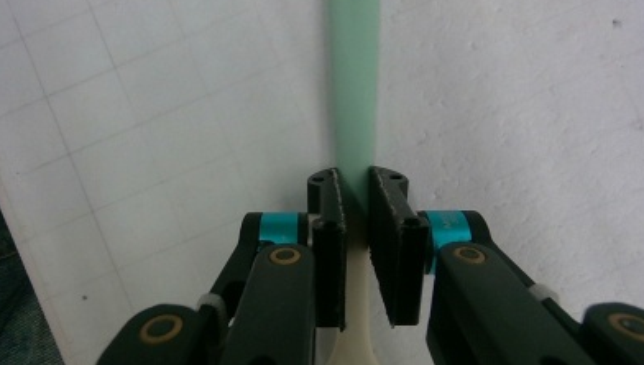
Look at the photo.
Operator: How much distance separates the camera from point (97,58)?
A. 57mm B. 112mm
Robot: B
Operator: Farther one, point (339,304) or point (245,155)?
A. point (339,304) B. point (245,155)
Robot: B
Operator: Depth ordering question: point (252,257) in front of point (125,51) relative to the camera?
A. No B. Yes
Robot: B
